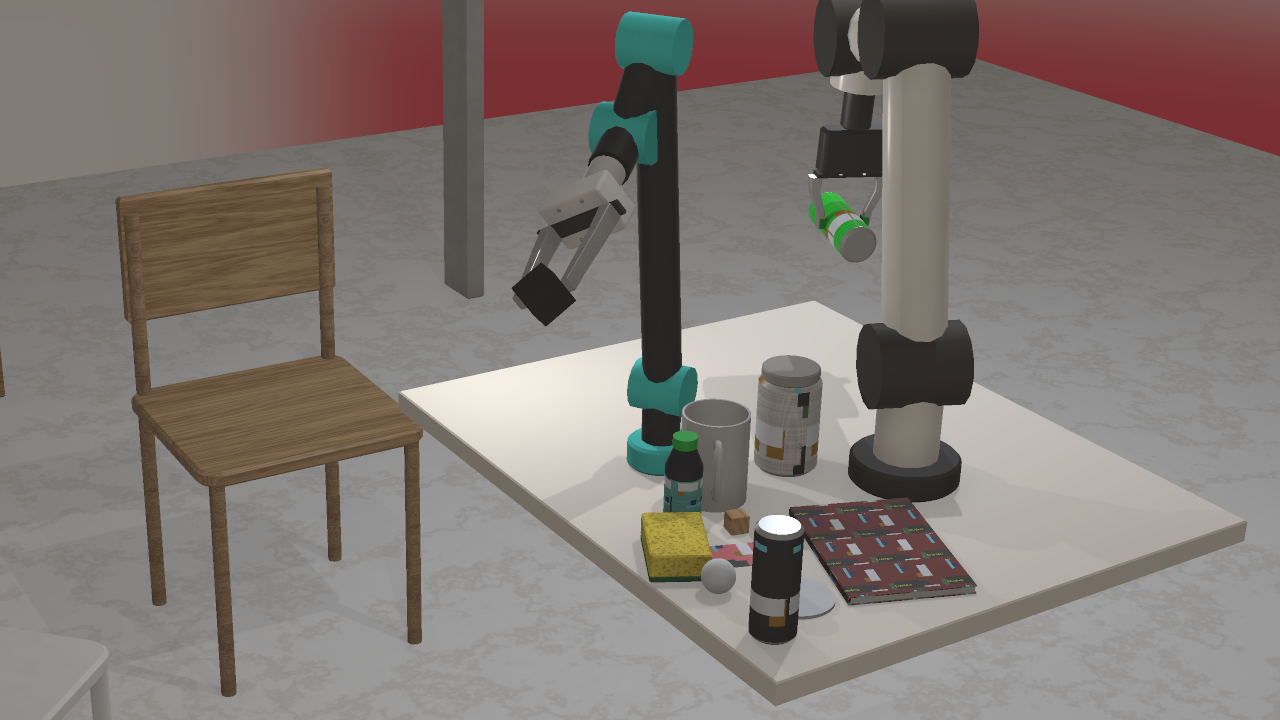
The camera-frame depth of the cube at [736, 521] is 2.30 m.
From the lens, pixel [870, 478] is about 2.41 m away.
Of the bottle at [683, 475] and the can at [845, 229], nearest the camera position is the bottle.
